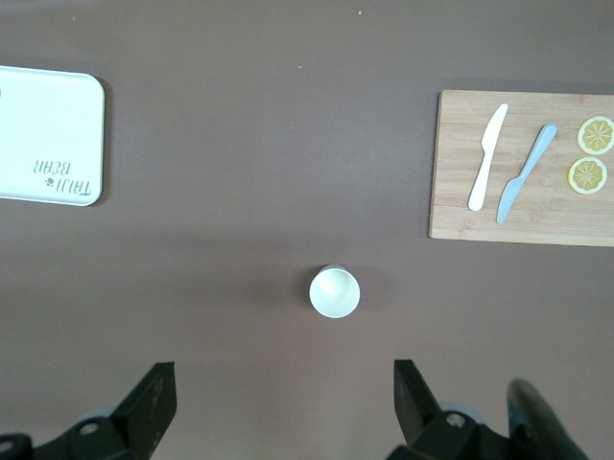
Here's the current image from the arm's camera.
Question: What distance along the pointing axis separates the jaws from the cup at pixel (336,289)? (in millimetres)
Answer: 395 mm

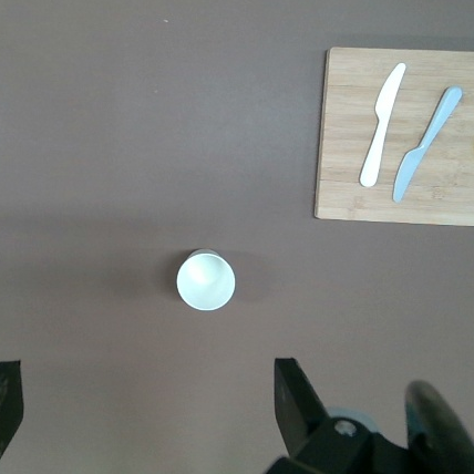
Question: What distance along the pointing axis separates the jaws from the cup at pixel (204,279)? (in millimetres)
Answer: 395 mm

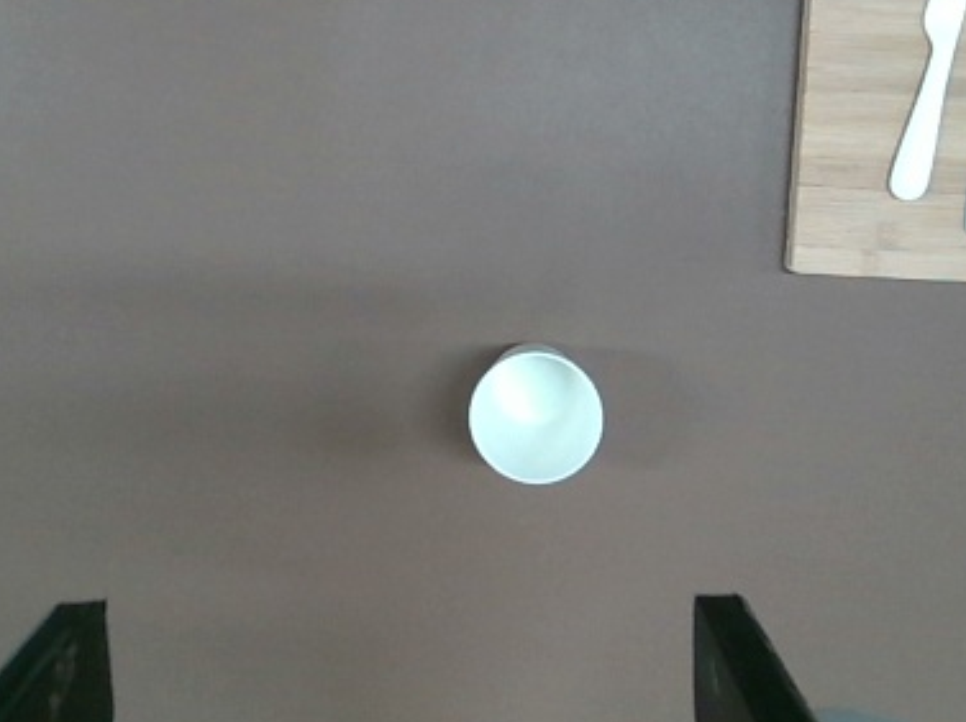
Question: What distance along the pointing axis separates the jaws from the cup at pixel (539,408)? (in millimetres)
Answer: 399 mm

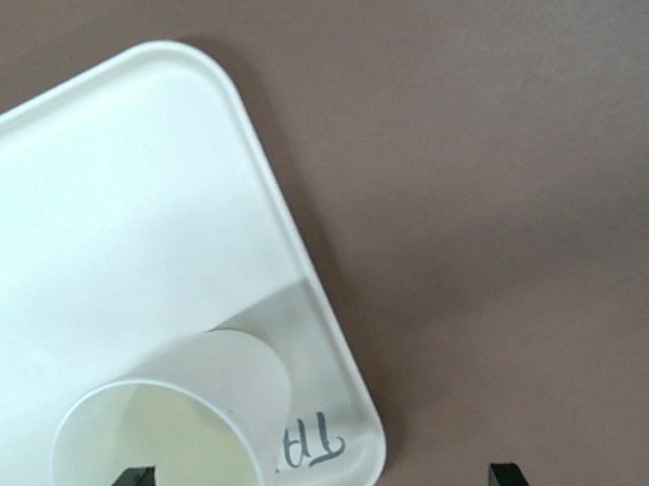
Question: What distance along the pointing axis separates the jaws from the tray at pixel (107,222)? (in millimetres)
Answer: 100 mm

